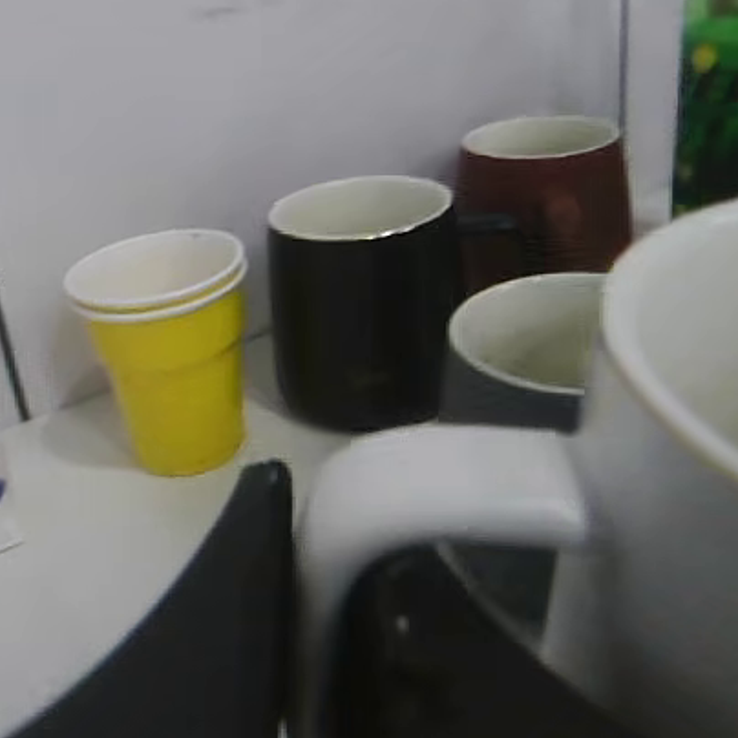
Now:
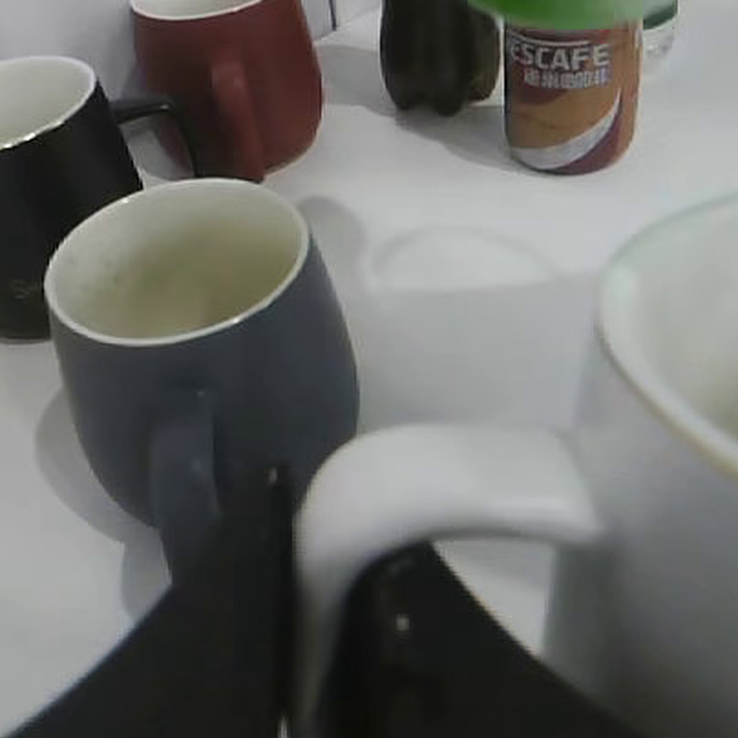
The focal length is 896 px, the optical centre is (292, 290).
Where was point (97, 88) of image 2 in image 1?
[452, 204]
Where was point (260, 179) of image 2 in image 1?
hidden
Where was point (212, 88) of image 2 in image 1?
[543, 223]
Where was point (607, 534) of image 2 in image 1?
moved
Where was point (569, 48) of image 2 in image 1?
out of view
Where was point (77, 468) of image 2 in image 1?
hidden
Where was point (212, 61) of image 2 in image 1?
[545, 198]
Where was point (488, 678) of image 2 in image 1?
on the gripper
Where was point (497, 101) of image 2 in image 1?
out of view
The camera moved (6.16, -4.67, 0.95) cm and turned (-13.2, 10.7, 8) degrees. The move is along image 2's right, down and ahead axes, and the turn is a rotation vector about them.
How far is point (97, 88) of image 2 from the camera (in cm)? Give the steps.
In image 1: (452, 204)
Lens distortion: small
Corrected for the turn = (452, 204) rotated by (13.2, -10.7, -8) degrees = (258, -21)
Disparity in x = 258 - 97 = 161 px
Pixels from centre = 258 - 292 = -34 px
Depth = (focal length * move right - pixels from centre * move ahead) / disparity = (896 * 6.16 - (-34) * 0.95) / 161 = (5519.36 - (-32.3)) / 161 = 5551.66 / 161 = 34.5 cm
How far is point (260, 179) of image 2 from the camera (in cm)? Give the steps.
In image 1: hidden, so can't triangulate
Depth by eye ~ 43.2 cm
